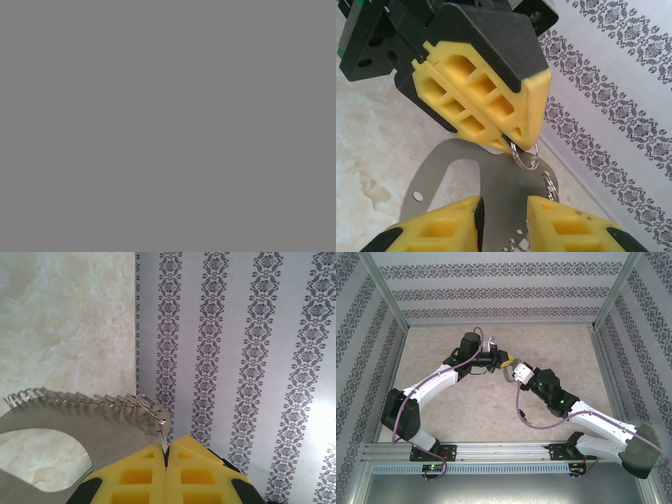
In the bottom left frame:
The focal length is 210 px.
Relative to the spot at pixel (x=8, y=268), how far back does the spot at pixel (x=108, y=363) sit (centimeters)? Number only.
23.7
Please report the distance between the lens and the spot at pixel (x=273, y=260). (Unit: centimeters) Number only.
54.2
Work out which of the spot at pixel (x=221, y=309) and the spot at pixel (x=38, y=374) is closer to the camera.
spot at pixel (x=38, y=374)
what is distance of the spot at pixel (x=270, y=467) to the camera
(Unit: centimeters) Number only.
67.7
i need the depth for the spot at pixel (x=287, y=409)
(Unit: centimeters) Number only.
61.8
